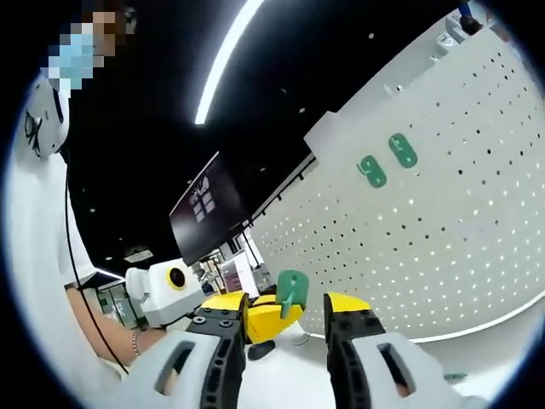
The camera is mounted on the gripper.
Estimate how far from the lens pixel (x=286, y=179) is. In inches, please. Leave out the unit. 164.7
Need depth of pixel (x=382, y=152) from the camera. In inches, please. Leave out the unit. 7.8
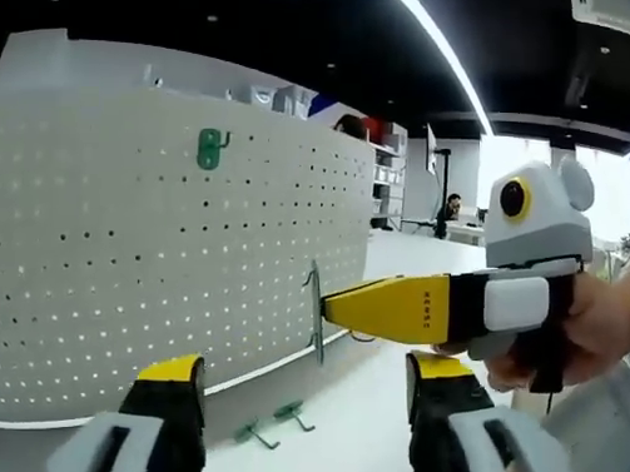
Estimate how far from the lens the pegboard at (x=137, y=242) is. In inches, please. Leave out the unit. 8.5
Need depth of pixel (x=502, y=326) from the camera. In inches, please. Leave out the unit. 3.2
